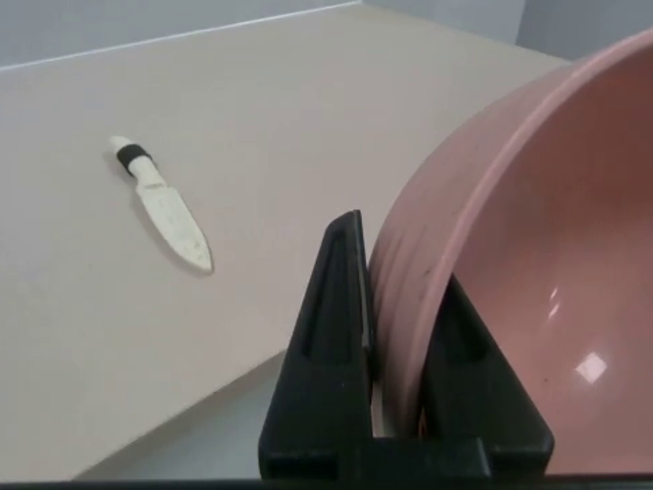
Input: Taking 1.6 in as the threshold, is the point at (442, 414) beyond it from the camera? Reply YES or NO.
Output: YES
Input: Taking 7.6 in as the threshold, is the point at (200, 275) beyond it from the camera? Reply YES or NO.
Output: YES
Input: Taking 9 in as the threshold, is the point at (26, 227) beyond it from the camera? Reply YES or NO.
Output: YES
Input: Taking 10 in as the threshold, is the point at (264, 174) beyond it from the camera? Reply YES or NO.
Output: YES
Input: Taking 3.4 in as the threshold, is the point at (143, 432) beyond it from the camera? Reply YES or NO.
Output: YES
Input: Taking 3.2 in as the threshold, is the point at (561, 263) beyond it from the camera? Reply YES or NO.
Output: YES
